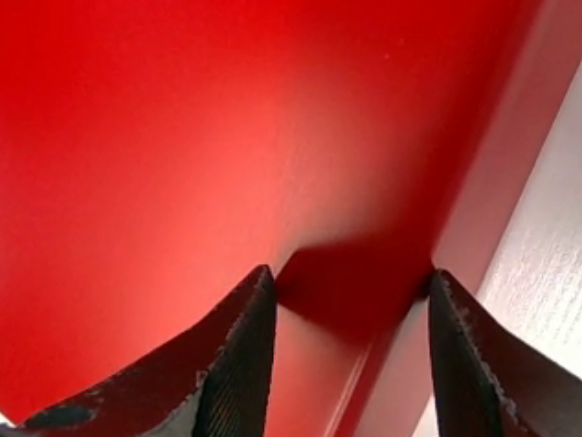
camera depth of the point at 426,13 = 0.12m
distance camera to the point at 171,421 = 0.07m
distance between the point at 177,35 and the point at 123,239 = 0.05m
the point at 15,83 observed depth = 0.19m
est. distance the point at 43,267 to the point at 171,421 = 0.13m
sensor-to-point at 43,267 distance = 0.19m
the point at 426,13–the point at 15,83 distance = 0.11m
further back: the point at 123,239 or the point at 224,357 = The point at 123,239
